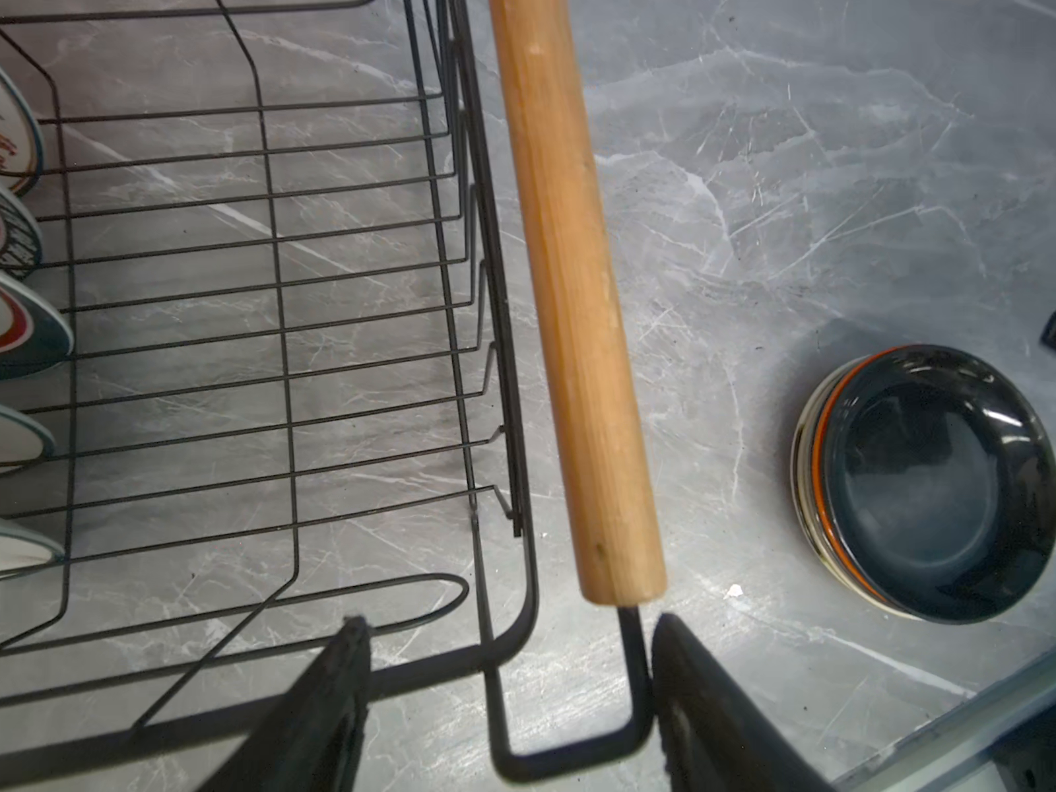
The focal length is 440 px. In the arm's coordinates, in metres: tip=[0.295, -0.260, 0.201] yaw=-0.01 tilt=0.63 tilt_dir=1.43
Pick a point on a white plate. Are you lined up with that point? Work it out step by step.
White plate: at (2, 130)
Spot straight below the gripper: (481, 527)
Error right in the picture: about -0.266 m
Error up in the picture: about 0.209 m
Picture right, in the arm's axes = (cos(yaw), sin(yaw)) = (cos(-0.01), sin(-0.01)) = (1.000, -0.010)
Picture up, in the arm's axes = (-sin(yaw), cos(yaw)) = (0.010, 1.000)
Move = error right * picture right + error up * picture up = -0.266 * (1.000, -0.010) + 0.209 * (0.010, 1.000) = (-0.264, 0.212) m
New position = tip + move = (0.295, -0.260) + (-0.264, 0.212) = (0.031, -0.048) m
Distance to move = sqrt((-0.264)^2 + 0.212^2) = 0.339 m
Lined up (within 0.02 m)? 0.339 >= 0.02, so no
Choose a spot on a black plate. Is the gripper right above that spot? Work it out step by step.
Black plate: at (940, 466)
Spot straight below the gripper: (481, 527)
Error right in the picture: about 0.284 m
Error up in the picture: about 0.032 m
Picture right, in the arm's axes = (cos(yaw), sin(yaw)) = (cos(-0.01), sin(-0.01)) = (1.000, -0.010)
Picture up, in the arm's axes = (-sin(yaw), cos(yaw)) = (0.010, 1.000)
Move = error right * picture right + error up * picture up = 0.284 * (1.000, -0.010) + 0.032 * (0.010, 1.000) = (0.284, 0.029) m
New position = tip + move = (0.295, -0.260) + (0.284, 0.029) = (0.579, -0.231) m
Distance to move = sqrt(0.284^2 + 0.029^2) = 0.285 m
Lined up (within 0.02 m)? 0.285 >= 0.02, so no
